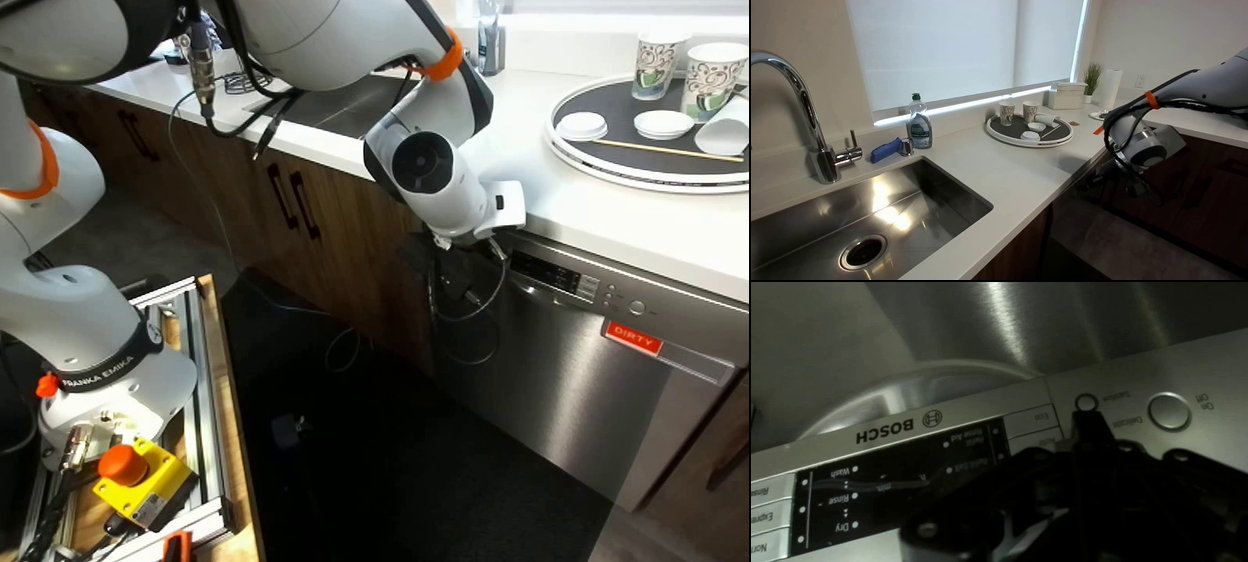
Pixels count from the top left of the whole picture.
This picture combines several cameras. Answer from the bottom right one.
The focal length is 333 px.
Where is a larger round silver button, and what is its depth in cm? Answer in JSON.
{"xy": [1169, 410], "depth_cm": 18.1}
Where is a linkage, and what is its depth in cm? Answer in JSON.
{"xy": [977, 493], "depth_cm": 9.9}
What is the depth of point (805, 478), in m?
0.185
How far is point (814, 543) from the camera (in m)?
0.168
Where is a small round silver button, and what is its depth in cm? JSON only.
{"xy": [1086, 402], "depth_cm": 18.7}
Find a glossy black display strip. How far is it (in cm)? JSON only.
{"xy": [886, 489], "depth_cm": 17.7}
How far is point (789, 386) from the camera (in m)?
0.251
